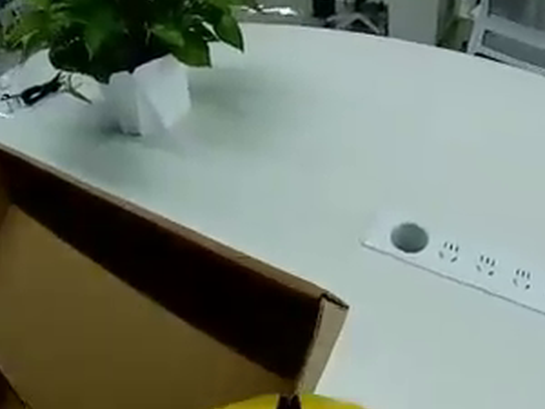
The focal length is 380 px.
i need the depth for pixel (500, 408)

~237 mm

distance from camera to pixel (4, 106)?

~937 mm

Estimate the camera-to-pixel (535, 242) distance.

~349 mm

